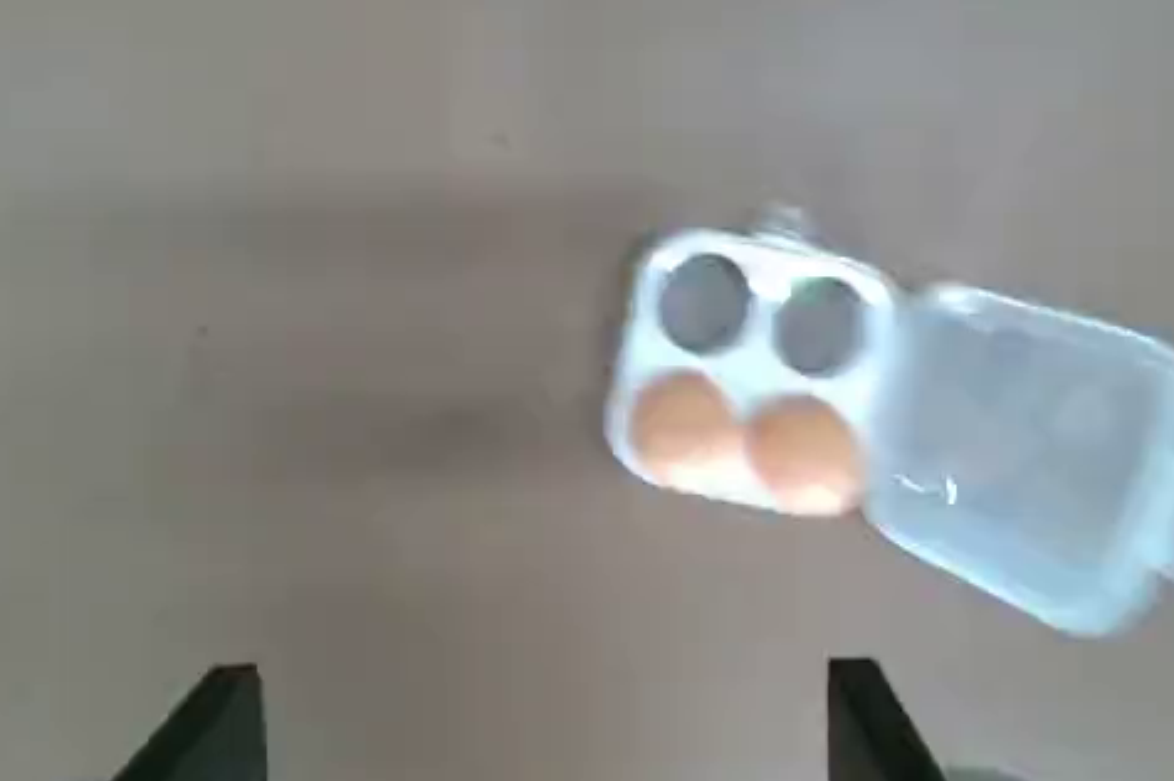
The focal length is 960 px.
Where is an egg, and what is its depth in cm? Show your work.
Position in the image: (804, 451)
Endpoints: (778, 401), (835, 513)
Span in pixels = √((835 - 778)² + (513 - 401)²) = 126 px
Actual span ≈ 4.8 cm
Depth = focal length × actual span / span in pixels = 960 × 4.8 / 126 = 36.6 cm
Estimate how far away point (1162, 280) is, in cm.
38.7
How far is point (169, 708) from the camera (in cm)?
43.2
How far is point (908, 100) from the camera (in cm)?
38.0
